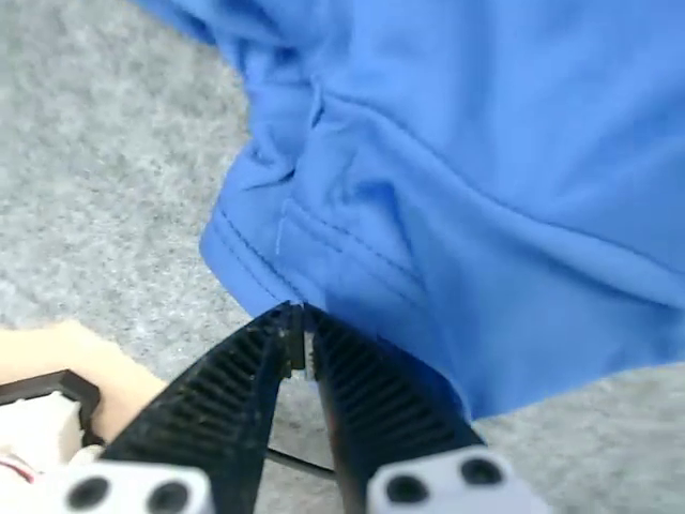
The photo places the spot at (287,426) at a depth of 17.7 centimeters.
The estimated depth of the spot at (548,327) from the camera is 13.7 centimeters.
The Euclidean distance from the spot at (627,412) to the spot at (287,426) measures 11.8 centimeters.
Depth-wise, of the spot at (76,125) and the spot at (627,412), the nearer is the spot at (76,125).
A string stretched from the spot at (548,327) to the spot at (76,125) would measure 14.0 centimeters.
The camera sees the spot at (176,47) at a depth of 11.9 centimeters.
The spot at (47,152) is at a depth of 13.4 centimeters.
